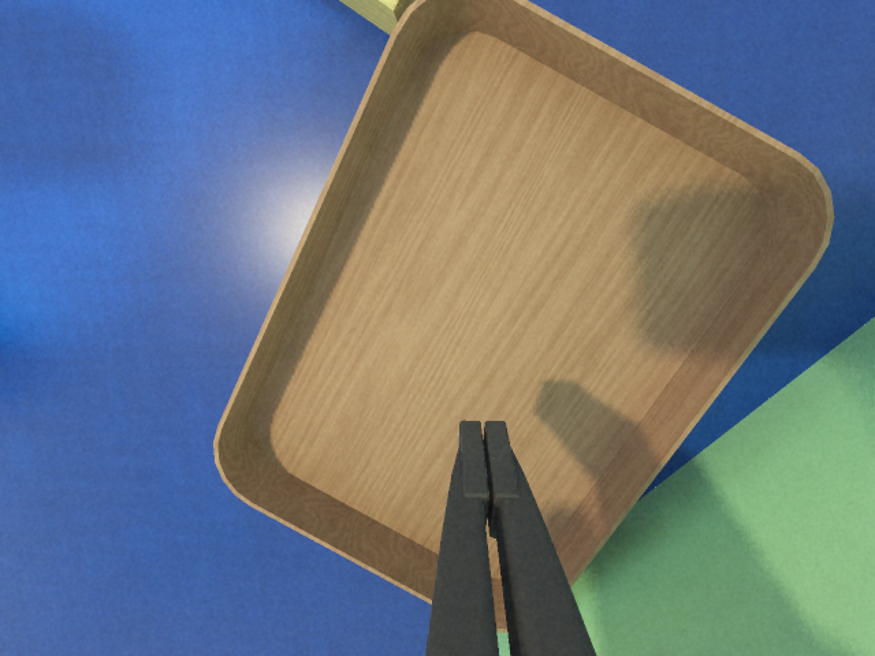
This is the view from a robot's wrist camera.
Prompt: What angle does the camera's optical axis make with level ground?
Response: 78°

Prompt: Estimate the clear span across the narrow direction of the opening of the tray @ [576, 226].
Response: 137 millimeters

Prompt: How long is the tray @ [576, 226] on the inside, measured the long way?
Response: 186 millimeters

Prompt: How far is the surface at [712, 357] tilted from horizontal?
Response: 90°

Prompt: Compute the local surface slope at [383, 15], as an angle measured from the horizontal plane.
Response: 90°

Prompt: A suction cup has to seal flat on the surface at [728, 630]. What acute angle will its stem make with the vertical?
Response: 90°

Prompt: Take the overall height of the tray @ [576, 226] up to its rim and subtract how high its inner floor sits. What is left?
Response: 23 millimeters

